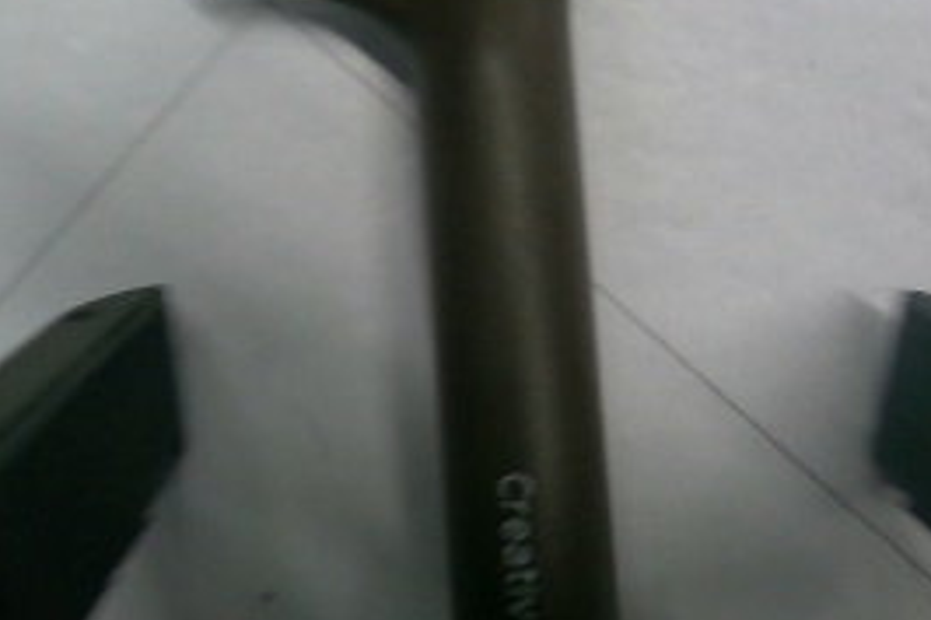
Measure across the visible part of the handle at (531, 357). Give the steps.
True size ≈ 1.7 cm
Opposite edges: (440, 364), (593, 353)
Size in pixels = √((593 - 440)² + (364 - 353)²) = 153 px
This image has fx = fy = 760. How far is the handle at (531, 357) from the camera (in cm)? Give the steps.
Distance = focal length × true size / size in pixels = 760 × 1.7 / 153 = 8.4 cm
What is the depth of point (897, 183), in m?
0.099
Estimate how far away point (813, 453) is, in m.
0.098
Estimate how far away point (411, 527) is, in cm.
9.8
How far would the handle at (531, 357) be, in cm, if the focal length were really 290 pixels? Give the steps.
Distance = focal length × true size / size in pixels = 290 × 1.7 / 153 = 3.2 cm
